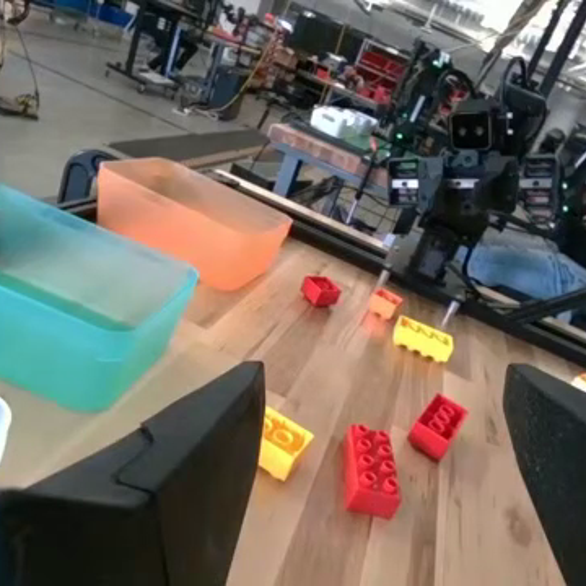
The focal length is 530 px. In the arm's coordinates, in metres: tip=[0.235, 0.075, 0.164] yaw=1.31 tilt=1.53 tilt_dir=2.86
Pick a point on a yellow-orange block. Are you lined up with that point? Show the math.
Yellow-orange block: pixel (287, 438)
Spot straight below the gripper: below the image
Gap right in the image ≈ 0.010 m
Gap up in the image ≈ 0.188 m
Image right, in the arm's axes = (cos(yaw), sin(yaw)) = (cos(1.31), sin(1.31)) = (0.258, 0.966)
Image up, in the arm's axes = (-sin(yaw), cos(yaw)) = (-0.966, 0.258)
Move = gap right * image right + gap up * image up = 0.010 * (0.258, 0.966) + 0.188 * (-0.966, 0.258) = (-0.179, 0.058) m
Target = tip + move = (0.235, 0.075) + (-0.179, 0.058) = (0.056, 0.133) m
Length of the move = sqrt((-0.179)^2 + 0.058^2) = 0.188 m
Lined up (within 0.02 m)? 0.188 >= 0.02, so no
